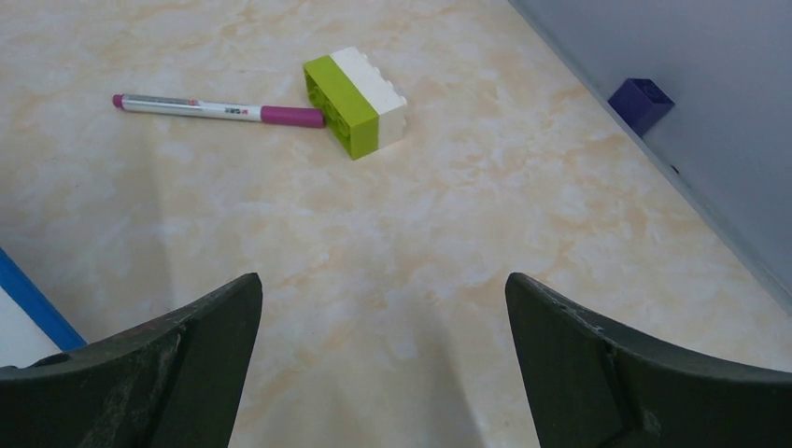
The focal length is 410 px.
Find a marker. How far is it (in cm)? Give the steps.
Pixel: (304, 117)
Opposite edges: (113, 102), (323, 118)
Size in pixels = sqrt((323 - 113)**2 + (118 - 102)**2) = 211 px
True size ~ 14.1 cm
Depth = focal length * true size / size in pixels = 410 * 14.1 / 211 = 27.4 cm
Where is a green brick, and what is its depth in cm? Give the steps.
Pixel: (333, 93)
Opposite edges: (308, 61), (375, 149)
Size in pixels = sqrt((375 - 308)**2 + (149 - 61)**2) = 111 px
True size ~ 7.1 cm
Depth = focal length * true size / size in pixels = 410 * 7.1 / 111 = 26.2 cm
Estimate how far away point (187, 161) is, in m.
0.255
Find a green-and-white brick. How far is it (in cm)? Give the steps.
Pixel: (361, 105)
Opposite edges: (324, 56), (389, 143)
Size in pixels = sqrt((389 - 324)**2 + (143 - 56)**2) = 109 px
True size ~ 7.1 cm
Depth = focal length * true size / size in pixels = 410 * 7.1 / 109 = 26.7 cm
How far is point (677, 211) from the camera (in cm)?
25.7
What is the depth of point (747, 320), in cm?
22.2
